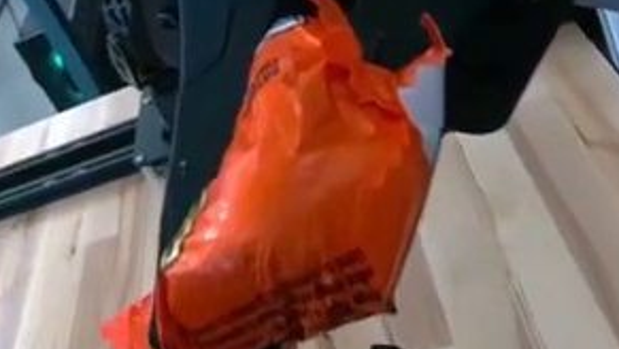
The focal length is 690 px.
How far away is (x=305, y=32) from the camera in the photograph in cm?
8.4

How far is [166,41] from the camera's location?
5.62 inches

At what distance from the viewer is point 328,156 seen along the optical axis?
0.076m

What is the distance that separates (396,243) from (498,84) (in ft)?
0.200

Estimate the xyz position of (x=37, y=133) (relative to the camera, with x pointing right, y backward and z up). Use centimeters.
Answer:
(-34.4, -84.6, 5.3)

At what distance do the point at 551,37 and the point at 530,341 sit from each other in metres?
0.352

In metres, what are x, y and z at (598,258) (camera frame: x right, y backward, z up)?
(0.183, -0.462, -0.055)

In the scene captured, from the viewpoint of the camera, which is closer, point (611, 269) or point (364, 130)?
point (364, 130)

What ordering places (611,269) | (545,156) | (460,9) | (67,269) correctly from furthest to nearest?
(67,269) > (545,156) > (611,269) > (460,9)

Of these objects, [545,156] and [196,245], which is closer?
[196,245]

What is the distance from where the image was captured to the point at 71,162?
0.757 meters

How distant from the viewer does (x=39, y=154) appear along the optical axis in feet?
2.545

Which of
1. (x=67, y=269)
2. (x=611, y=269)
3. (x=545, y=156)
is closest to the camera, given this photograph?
(x=611, y=269)

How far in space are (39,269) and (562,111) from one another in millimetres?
483

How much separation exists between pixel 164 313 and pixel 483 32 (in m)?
0.068

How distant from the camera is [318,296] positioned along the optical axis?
7.6 centimetres

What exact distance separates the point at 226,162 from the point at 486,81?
0.202 feet

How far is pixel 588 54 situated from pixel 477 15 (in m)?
0.559

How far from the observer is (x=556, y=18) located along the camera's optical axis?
112mm

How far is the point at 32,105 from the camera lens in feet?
10.034

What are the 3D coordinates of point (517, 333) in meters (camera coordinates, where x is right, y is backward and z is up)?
(0.128, -0.436, -0.099)

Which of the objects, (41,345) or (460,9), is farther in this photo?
(41,345)

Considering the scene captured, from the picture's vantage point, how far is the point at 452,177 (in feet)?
1.839
